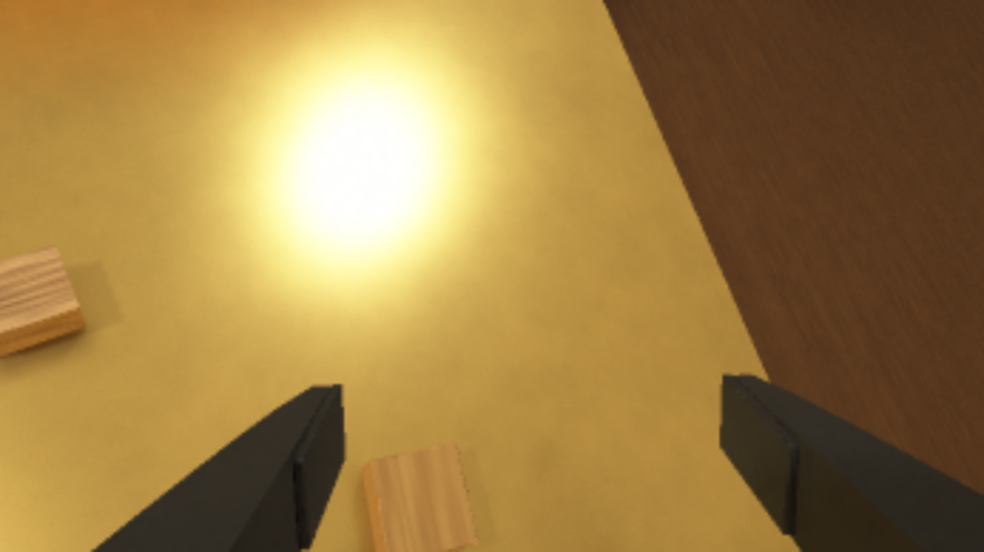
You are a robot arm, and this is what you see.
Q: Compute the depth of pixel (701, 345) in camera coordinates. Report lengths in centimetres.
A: 35.0 centimeters
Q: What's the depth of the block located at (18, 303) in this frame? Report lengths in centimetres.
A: 23.5 centimeters
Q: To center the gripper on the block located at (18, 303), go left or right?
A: left
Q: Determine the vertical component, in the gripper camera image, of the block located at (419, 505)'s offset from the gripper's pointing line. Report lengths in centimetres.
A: down by 7.2 centimeters
